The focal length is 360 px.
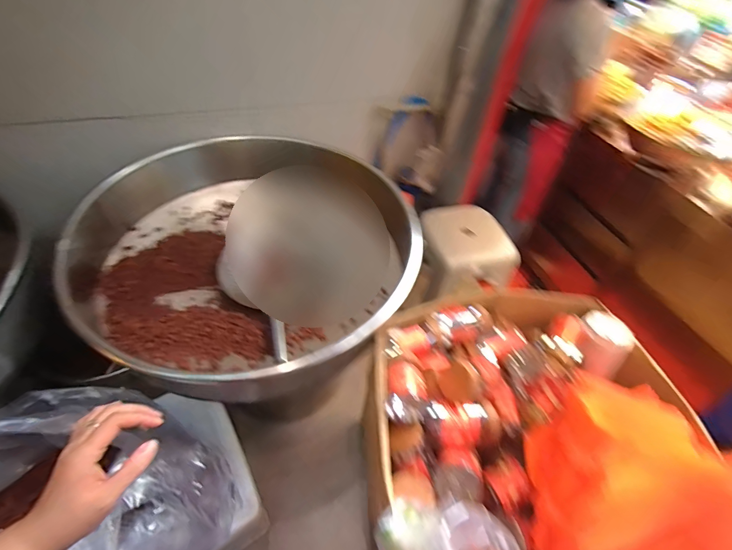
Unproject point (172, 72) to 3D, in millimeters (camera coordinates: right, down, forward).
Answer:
(-456, -479, 856)

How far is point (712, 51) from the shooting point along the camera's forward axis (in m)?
1.646

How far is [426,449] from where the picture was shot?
29.50 inches

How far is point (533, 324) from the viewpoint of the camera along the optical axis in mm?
991

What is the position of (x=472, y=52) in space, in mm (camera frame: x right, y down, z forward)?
(329, -684, 1115)

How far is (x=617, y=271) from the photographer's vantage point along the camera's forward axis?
1699 mm

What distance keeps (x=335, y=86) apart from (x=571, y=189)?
1145 millimetres

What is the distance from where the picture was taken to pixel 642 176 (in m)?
1.521

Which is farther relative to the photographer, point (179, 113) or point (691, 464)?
point (179, 113)

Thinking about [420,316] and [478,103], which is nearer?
[420,316]

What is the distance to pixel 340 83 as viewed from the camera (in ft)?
4.600

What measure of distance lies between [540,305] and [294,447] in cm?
91.3

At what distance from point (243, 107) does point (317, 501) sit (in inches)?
50.32

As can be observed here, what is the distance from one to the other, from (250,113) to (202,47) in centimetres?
39.4

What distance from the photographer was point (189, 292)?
1.039 meters

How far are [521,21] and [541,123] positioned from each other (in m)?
0.357

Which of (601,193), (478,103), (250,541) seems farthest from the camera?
(601,193)

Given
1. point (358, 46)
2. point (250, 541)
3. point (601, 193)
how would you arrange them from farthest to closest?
point (601, 193), point (358, 46), point (250, 541)

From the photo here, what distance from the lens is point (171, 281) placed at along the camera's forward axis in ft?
3.378

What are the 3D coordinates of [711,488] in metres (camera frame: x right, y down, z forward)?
(0.512, 0.316, 0.538)

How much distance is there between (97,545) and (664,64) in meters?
2.379

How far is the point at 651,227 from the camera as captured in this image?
156.8 cm

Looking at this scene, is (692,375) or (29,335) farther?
(692,375)
